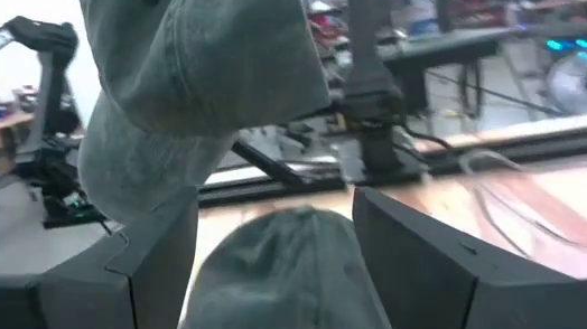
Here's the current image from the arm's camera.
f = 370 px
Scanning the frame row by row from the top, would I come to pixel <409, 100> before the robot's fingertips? Yes.
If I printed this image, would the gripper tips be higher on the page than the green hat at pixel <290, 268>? Yes.
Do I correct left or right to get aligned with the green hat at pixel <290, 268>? Hmm, right.
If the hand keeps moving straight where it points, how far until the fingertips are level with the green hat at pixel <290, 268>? 4.6in or so.
